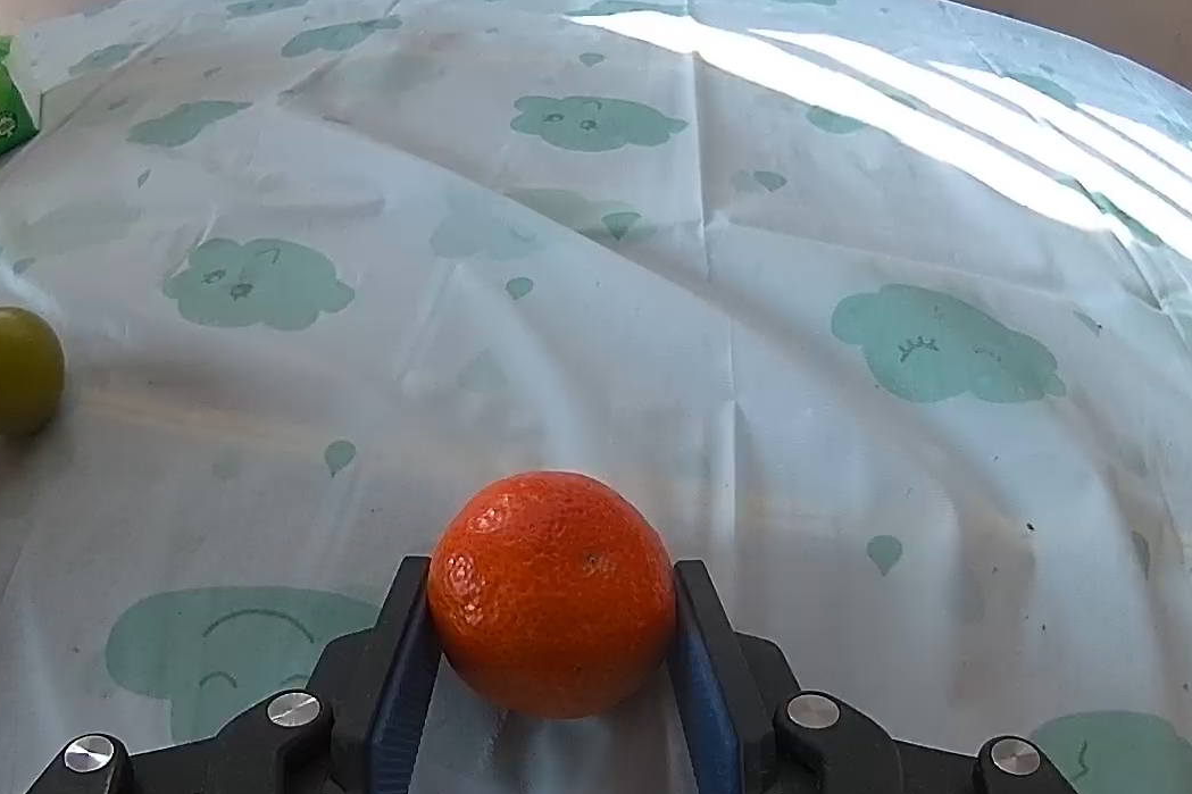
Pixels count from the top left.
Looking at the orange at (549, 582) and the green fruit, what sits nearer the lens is the orange.
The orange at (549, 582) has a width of 4cm.
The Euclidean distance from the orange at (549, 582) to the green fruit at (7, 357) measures 15cm.
